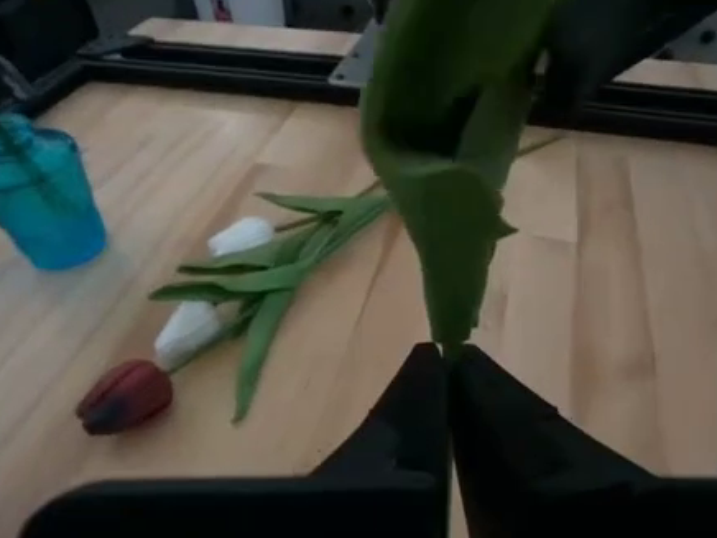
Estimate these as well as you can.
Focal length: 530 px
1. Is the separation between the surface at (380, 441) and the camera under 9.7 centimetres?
yes
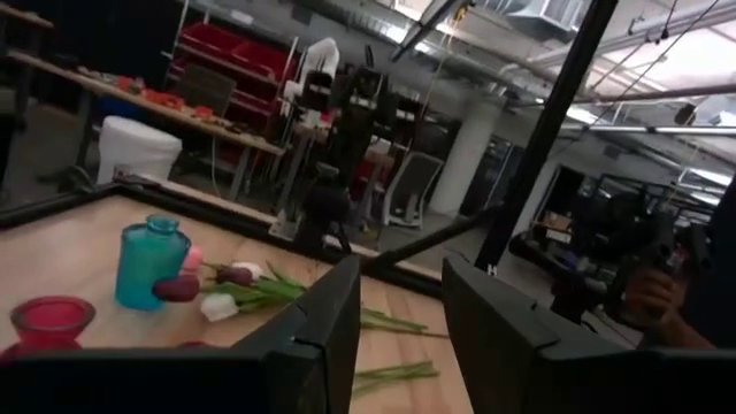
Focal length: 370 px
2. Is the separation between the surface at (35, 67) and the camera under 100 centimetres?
no
